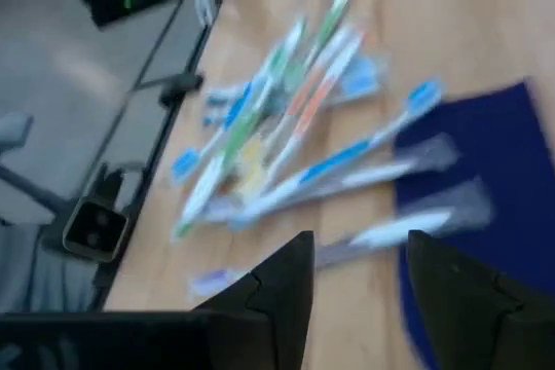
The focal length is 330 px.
What left-right and up-down translation of the end effector aligns it with the wrapped toothbrushes located at (306, 124), leaving depth alone? Give it in m. 0.027 metres left; 0.010 metres up.
Is the gripper going to be short of the wrapped toothbrushes located at (306, 124) even after moving 0.26 metres in the direction it points? Reply YES or NO. NO.
